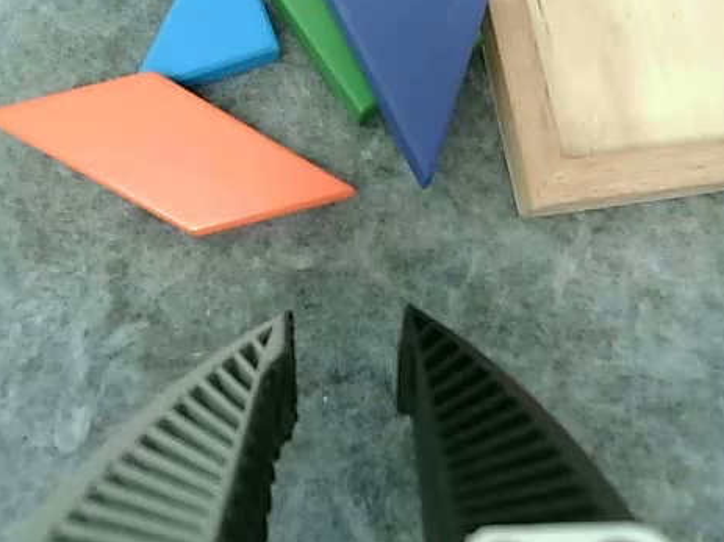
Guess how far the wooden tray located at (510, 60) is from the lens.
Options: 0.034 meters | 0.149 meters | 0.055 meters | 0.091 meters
0.149 meters
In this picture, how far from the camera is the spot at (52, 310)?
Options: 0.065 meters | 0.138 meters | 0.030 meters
0.138 meters
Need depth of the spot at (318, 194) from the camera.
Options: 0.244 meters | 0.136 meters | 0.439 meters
0.136 meters
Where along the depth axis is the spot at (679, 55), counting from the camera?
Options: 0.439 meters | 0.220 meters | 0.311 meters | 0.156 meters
0.156 meters
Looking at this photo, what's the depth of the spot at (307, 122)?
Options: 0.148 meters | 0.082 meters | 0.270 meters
0.148 meters
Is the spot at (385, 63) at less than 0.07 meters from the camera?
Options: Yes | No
No
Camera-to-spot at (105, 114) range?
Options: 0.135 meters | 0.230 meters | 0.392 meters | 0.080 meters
0.135 meters
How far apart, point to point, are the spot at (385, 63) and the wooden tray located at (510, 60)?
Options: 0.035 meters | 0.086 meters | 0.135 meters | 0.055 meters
0.035 meters
